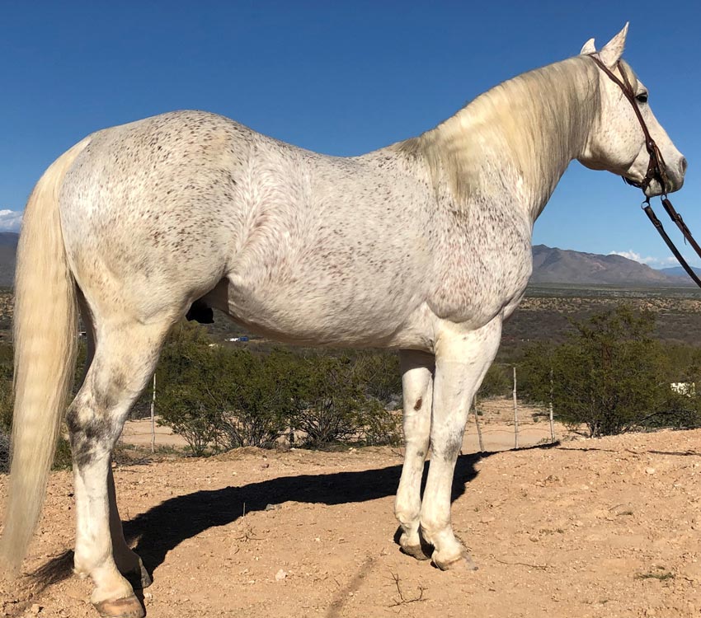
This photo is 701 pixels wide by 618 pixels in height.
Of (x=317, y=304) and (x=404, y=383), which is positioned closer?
(x=317, y=304)

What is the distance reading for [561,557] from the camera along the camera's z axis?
3.77 metres

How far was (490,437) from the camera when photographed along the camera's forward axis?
16812 millimetres

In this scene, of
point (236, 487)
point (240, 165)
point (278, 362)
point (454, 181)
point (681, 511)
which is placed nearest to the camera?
point (240, 165)

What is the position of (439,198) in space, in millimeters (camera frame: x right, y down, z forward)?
(492, -611, 3443)

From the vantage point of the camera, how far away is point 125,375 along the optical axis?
288cm

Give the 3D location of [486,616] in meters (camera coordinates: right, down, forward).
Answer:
(0.67, 1.51, 3.04)

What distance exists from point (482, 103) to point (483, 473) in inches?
133

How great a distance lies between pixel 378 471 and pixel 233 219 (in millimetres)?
3962

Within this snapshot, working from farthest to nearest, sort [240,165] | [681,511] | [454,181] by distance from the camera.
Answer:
[681,511] → [454,181] → [240,165]

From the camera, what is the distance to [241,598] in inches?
128

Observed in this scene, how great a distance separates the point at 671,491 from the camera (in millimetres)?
4688

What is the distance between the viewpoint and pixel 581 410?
13.1 meters

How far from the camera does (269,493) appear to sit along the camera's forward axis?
17.7ft

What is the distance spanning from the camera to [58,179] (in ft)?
10.0

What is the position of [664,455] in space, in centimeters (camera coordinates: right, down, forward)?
(286, 134, 566)

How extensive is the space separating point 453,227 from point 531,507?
8.07 ft

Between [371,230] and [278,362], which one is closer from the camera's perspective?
[371,230]

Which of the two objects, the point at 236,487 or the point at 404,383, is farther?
the point at 236,487

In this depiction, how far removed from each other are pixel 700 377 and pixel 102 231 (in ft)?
50.5

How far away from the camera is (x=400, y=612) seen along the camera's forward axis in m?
3.07

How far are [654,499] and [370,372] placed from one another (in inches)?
520

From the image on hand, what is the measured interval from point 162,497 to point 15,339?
2.51m
